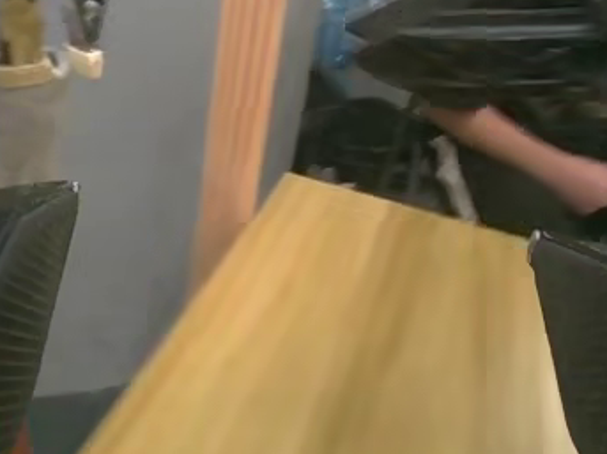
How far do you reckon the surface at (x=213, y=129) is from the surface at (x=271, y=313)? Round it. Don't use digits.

seventeen centimetres

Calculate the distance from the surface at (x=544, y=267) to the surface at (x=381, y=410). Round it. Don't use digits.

thirty-six centimetres

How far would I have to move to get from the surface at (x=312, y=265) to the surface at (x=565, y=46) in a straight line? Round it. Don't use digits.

thirty-eight centimetres

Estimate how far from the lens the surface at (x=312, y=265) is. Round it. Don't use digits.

fifty-eight centimetres

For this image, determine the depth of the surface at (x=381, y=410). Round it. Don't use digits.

forty-five centimetres

